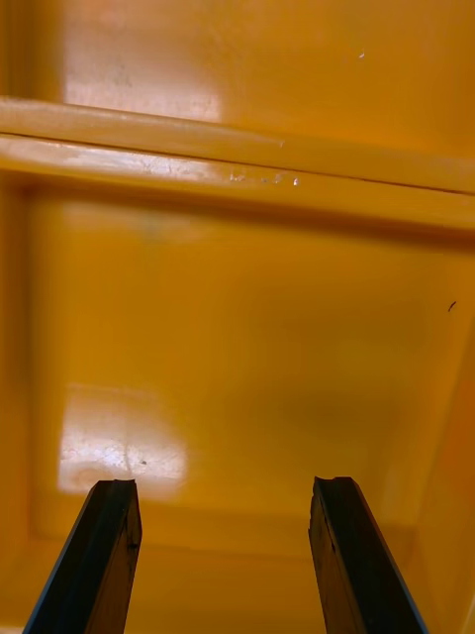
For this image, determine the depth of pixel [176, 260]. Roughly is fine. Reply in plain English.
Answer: Estimated at 25 cm.
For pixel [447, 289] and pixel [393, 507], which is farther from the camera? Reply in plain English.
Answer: My answer is pixel [393, 507].
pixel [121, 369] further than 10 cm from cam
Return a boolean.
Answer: true
